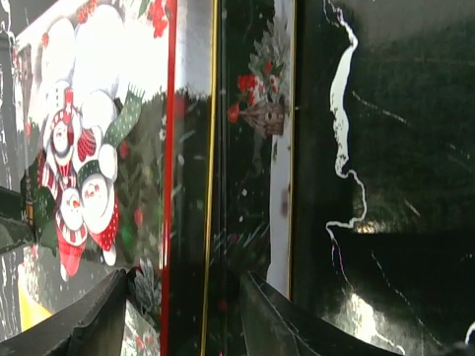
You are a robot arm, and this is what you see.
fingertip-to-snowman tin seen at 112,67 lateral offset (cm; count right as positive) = -2.8
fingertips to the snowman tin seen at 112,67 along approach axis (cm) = 6.6
